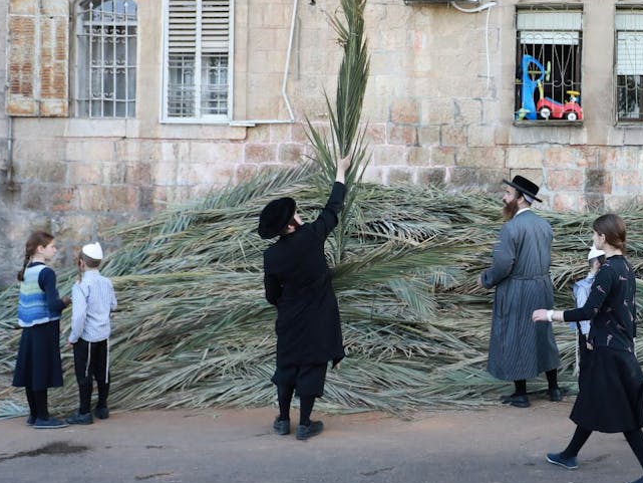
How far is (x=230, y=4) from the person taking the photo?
1208 centimetres

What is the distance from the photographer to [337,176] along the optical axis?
704cm

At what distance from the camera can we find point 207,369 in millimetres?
7828

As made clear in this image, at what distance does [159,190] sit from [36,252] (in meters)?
5.03

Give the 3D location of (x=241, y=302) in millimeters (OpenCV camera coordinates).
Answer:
(-611, 466, 8161)

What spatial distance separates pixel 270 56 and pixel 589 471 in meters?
7.29

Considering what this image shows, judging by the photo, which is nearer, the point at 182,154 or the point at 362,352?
the point at 362,352

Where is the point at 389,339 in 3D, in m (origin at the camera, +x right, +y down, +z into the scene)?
(0.52, 0.76, 8.26)

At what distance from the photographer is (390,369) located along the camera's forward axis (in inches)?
310

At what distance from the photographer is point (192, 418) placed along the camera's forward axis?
24.2ft

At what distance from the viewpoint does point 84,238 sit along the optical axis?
39.8ft

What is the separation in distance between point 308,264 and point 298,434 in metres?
1.07

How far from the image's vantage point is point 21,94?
1214 cm

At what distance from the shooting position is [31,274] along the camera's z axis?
7.06 m

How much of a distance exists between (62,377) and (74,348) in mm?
246

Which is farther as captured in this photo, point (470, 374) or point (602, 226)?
point (470, 374)

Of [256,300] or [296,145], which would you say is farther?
[296,145]

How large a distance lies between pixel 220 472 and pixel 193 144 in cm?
662

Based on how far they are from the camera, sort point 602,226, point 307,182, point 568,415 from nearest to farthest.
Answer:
1. point 602,226
2. point 568,415
3. point 307,182

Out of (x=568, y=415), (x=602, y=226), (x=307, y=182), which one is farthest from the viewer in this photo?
(x=307, y=182)

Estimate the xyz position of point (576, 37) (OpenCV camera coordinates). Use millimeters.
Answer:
(2839, -2269, 12018)

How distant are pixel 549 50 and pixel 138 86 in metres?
4.65

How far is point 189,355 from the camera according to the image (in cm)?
796
